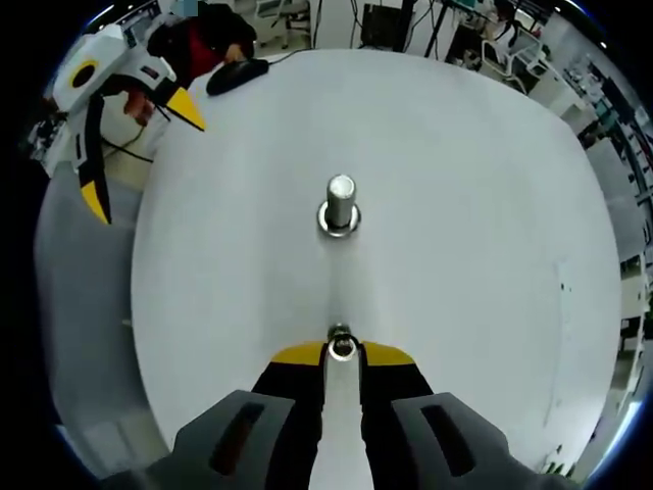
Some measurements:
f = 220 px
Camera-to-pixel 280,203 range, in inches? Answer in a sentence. That's 7.9 inches.
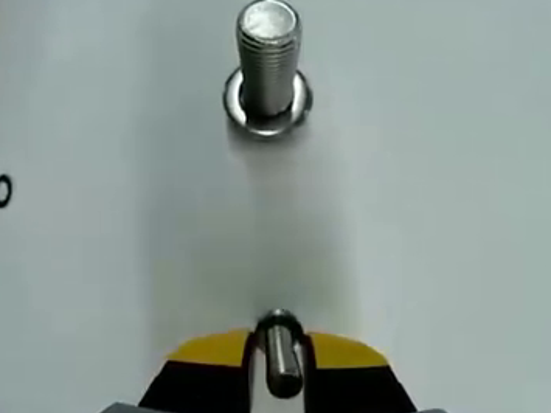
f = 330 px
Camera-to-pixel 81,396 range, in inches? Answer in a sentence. That's 5.0 inches.
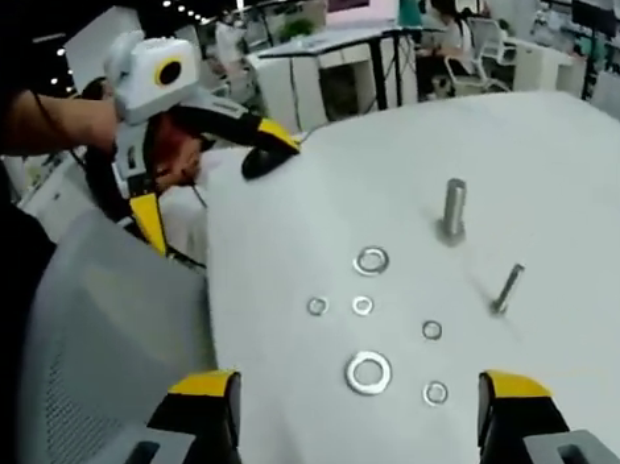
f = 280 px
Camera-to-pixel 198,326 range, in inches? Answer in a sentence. That's 10.5 inches.
